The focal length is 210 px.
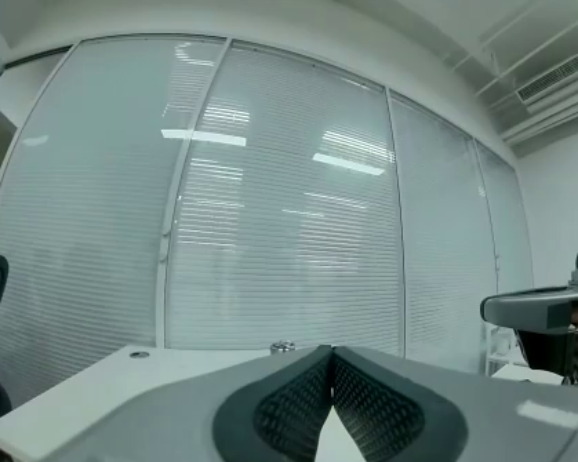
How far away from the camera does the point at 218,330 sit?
759 millimetres

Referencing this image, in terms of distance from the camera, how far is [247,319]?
0.793 metres

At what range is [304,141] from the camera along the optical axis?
1.012 m

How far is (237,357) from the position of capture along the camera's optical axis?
68.5 centimetres

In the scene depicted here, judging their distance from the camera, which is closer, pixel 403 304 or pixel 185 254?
pixel 185 254

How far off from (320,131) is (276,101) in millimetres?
284

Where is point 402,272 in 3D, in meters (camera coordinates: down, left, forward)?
(0.218, -0.596, 0.984)

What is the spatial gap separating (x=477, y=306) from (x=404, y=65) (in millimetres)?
2141

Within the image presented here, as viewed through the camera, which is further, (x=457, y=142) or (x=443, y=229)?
(x=457, y=142)

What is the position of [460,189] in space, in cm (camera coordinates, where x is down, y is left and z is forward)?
(-34.5, -128.1, 125.6)

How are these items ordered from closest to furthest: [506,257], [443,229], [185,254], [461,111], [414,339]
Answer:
[185,254], [414,339], [443,229], [506,257], [461,111]

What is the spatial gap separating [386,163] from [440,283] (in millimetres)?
810

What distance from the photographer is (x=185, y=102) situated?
90.0 centimetres

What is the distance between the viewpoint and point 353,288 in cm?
91.0

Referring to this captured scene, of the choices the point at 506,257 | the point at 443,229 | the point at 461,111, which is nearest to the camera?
the point at 443,229

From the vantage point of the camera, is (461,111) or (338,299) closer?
(338,299)

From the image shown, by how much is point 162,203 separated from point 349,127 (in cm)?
101.2

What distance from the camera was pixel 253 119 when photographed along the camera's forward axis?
97.5 cm

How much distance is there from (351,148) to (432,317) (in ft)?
3.598

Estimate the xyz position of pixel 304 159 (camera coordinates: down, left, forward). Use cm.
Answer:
(-34.8, -6.7, 99.0)

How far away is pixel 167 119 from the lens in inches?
34.11

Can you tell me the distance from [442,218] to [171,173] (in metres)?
1.519

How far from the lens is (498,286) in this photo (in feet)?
3.927
